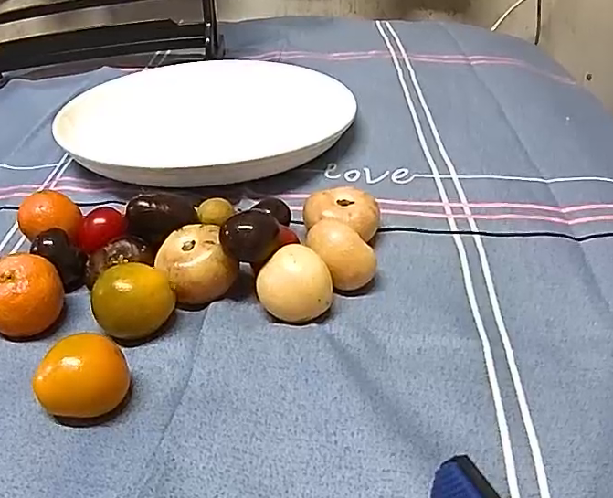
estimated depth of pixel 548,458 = 21.1cm.
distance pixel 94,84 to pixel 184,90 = 15.5cm.
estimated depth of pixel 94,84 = 62.3cm.
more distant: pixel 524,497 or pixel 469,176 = Pixel 469,176.
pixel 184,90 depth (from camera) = 54.5cm.
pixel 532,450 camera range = 21.5cm.
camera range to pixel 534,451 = 21.5cm.
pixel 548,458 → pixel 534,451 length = 0.7cm.
